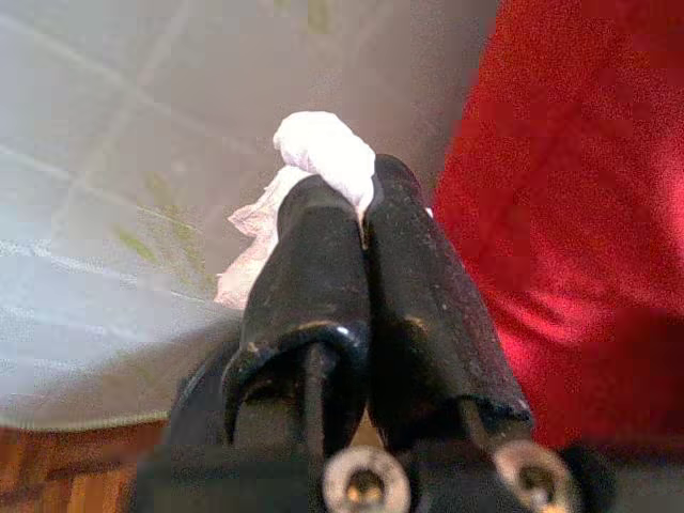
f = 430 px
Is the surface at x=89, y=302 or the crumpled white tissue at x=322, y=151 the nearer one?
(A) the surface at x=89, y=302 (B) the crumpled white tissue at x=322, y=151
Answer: B
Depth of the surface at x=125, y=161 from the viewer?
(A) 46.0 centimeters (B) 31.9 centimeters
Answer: B
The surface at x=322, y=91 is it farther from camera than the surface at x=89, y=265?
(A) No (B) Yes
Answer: A
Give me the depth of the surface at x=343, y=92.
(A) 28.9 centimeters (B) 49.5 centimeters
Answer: A
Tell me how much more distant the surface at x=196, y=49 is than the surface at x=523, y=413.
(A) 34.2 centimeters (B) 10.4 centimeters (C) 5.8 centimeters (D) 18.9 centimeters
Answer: D
